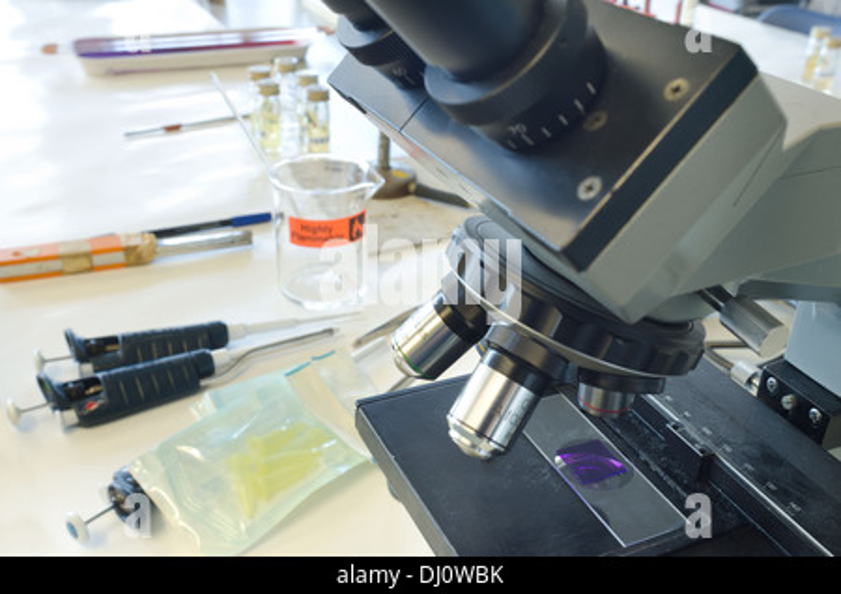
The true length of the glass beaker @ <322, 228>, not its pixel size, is 99 mm.
